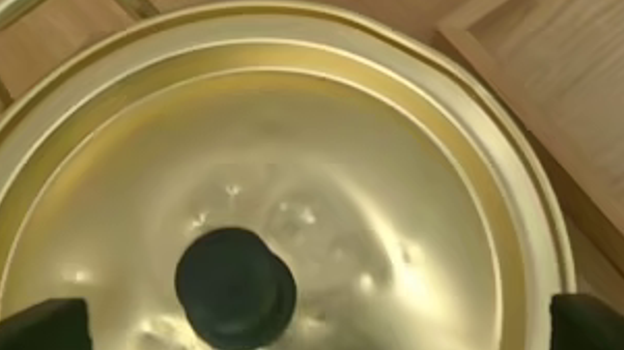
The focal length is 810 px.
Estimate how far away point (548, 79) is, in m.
0.300
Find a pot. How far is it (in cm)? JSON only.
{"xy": [305, 232], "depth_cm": 21.2}
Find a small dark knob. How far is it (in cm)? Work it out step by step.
Location: (233, 286)
Opposite edges: (207, 233), (263, 344)
Size in pixels = sqrt((263 - 207)^2 + (344 - 233)^2) = 124 px
True size ≈ 2.9 cm
Depth = focal length * true size / size in pixels = 810 * 2.9 / 124 = 18.9 cm
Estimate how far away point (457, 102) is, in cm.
22.4
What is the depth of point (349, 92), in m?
0.227
